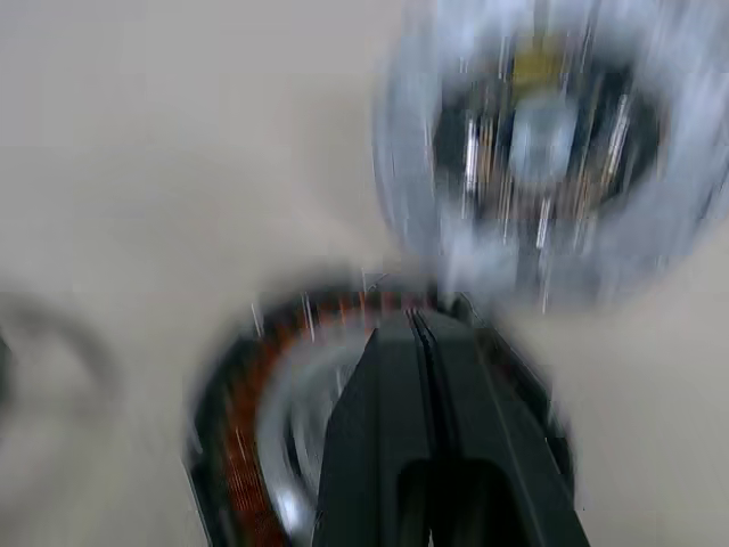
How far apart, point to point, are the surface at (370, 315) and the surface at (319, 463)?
approx. 4.4 cm

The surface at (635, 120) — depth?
approx. 11.3 cm

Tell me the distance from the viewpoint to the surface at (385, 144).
approx. 12.8 cm

